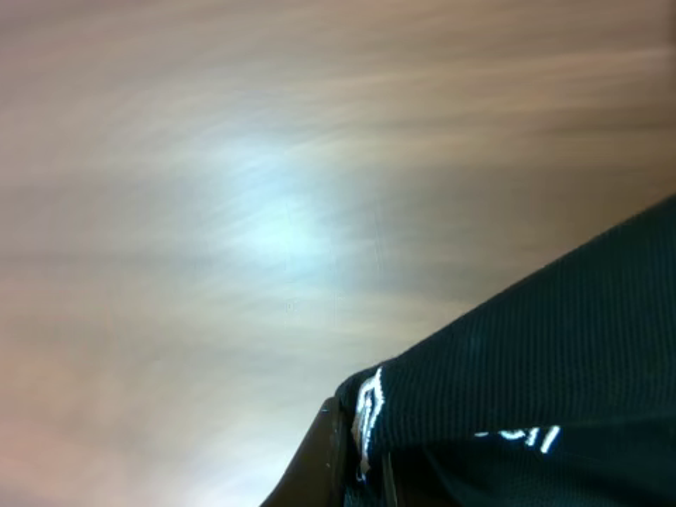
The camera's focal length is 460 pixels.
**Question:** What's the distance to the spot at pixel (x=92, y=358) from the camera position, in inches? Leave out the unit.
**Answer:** 10.5

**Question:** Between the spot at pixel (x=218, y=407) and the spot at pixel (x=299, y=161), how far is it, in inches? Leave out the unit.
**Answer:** 5.0

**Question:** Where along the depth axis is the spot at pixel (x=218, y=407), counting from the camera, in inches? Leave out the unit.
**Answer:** 9.0

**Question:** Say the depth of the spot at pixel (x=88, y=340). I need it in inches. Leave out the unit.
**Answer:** 10.6

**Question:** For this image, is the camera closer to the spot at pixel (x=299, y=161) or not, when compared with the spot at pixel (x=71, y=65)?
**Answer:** yes

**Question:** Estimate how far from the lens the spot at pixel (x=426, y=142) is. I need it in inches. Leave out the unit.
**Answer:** 7.0

